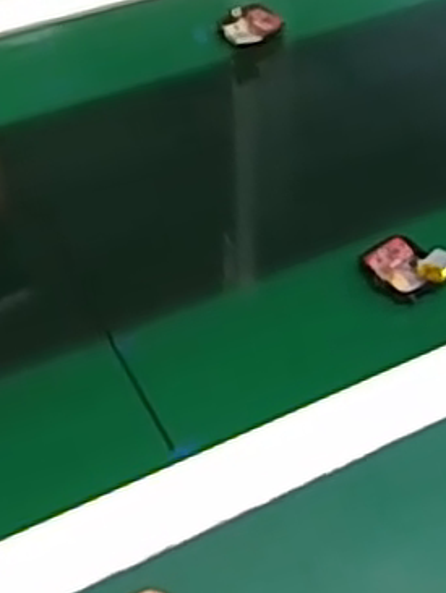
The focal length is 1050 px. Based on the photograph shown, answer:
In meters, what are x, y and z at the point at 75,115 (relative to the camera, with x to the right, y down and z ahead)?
(-0.172, -0.213, 1.274)

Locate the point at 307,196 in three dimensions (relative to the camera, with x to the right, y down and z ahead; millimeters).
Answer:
(82, -96, 1017)

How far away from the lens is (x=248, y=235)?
104.6 cm

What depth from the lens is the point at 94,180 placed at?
1.293 meters

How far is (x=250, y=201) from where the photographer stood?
1.025 metres

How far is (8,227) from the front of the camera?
130.6 centimetres

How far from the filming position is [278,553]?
21.79 inches

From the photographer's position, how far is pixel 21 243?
131.7 cm

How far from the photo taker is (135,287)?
1328mm

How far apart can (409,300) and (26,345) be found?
2.730 ft

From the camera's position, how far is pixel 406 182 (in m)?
0.990

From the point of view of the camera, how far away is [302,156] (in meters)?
0.991

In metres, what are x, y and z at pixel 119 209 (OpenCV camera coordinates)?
(-0.124, -0.105, 1.305)
